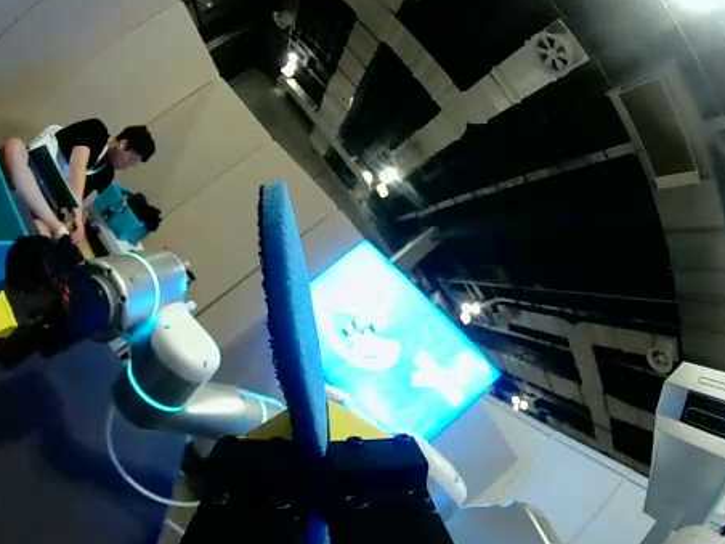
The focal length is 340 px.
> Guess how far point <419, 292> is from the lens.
1.69 m
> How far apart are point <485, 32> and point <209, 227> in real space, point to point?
3.61 m
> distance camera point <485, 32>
3.01 m
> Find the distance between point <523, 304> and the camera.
5.66 m
